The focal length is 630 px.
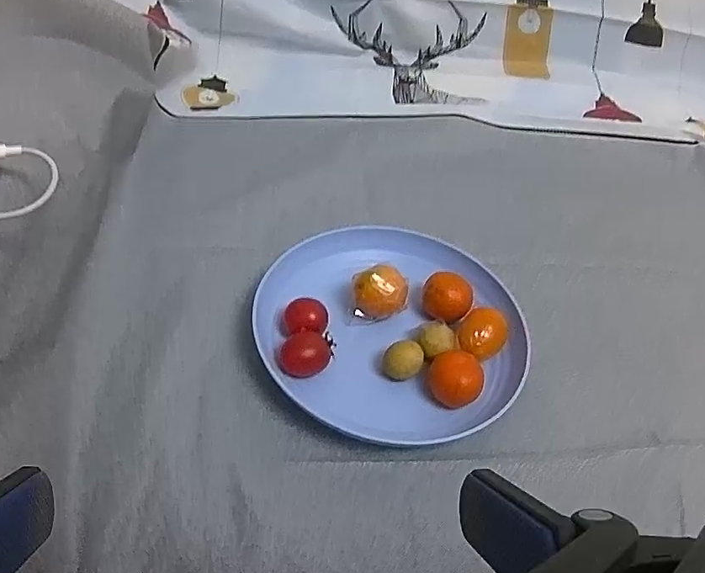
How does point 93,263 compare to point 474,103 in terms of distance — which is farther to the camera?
point 474,103

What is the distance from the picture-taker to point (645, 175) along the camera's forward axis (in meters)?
0.636

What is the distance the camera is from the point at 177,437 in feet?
1.218

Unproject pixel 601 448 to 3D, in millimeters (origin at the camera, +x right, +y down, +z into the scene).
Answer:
(176, 109, 401)

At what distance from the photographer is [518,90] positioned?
2.359 feet

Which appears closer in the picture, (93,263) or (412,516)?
(412,516)

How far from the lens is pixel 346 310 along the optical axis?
1.499ft

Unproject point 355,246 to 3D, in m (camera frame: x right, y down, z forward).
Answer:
(0.003, -0.032, 0.493)

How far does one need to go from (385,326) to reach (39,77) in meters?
0.314

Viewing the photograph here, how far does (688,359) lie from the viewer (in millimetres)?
468

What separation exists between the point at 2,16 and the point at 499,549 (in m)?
0.479

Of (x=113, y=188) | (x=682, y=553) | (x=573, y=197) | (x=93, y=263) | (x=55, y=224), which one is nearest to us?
(x=682, y=553)

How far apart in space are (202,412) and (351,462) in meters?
0.100

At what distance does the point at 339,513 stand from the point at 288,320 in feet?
0.452

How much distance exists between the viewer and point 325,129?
2.065 feet

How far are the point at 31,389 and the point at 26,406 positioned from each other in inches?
0.60

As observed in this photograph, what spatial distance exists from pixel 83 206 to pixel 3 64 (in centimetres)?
12.6

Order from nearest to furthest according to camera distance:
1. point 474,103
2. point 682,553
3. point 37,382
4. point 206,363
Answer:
point 682,553, point 37,382, point 206,363, point 474,103

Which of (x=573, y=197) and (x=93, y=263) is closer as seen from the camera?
(x=93, y=263)

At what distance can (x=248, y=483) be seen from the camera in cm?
35.7

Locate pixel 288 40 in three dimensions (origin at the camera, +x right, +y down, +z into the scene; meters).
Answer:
(-0.069, -0.292, 0.700)

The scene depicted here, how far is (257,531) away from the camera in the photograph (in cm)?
33.7

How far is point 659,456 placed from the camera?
0.398 meters
